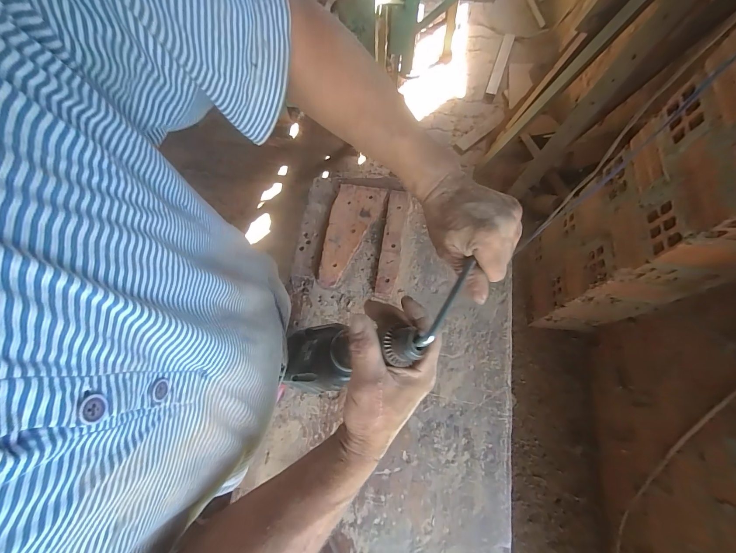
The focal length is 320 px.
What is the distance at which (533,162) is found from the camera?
1367 millimetres

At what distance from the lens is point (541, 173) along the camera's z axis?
133.8cm

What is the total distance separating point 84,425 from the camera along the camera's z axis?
166mm

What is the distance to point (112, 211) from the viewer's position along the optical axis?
0.618ft

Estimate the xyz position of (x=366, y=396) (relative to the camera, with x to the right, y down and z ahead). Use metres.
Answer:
(-0.002, 0.106, 0.282)

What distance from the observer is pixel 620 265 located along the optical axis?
2.690 feet

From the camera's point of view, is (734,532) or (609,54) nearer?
(734,532)

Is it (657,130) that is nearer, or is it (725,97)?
(725,97)

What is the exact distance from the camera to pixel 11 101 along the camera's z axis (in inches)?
5.81

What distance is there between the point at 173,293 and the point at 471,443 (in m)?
0.561

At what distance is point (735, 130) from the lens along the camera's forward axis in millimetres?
577

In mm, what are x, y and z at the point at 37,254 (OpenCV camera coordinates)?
(-151, -10, 146)

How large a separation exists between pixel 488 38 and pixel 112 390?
243.4 cm

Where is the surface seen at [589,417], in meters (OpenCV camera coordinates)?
(0.797, 0.506, 1.150)

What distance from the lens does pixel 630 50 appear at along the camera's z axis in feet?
2.767

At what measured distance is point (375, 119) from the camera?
0.306 m

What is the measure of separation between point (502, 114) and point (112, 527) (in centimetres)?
200.4

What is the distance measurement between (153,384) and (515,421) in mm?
1305

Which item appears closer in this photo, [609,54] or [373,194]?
[373,194]

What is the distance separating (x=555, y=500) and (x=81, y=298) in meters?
1.430

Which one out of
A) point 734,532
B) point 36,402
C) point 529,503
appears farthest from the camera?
point 529,503

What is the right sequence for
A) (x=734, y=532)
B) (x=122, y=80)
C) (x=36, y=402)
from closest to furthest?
(x=36, y=402)
(x=122, y=80)
(x=734, y=532)

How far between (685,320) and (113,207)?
3.993ft
